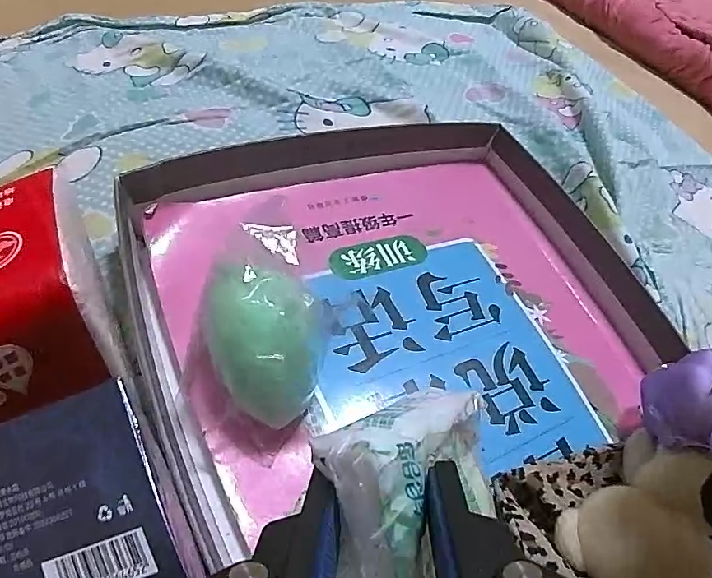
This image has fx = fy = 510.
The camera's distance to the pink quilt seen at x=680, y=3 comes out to 57.8 cm.
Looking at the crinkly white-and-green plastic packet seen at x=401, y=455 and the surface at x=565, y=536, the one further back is the surface at x=565, y=536.
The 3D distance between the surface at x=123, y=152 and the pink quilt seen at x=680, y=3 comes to 79.7 cm.
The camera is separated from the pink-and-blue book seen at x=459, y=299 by 23.7 cm.
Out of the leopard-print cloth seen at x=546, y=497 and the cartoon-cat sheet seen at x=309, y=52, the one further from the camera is the cartoon-cat sheet.
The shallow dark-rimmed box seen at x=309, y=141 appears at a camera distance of 25.4 cm.
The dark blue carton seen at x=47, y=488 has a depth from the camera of 10.0 cm.
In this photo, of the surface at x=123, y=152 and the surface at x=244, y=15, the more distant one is the surface at x=244, y=15.
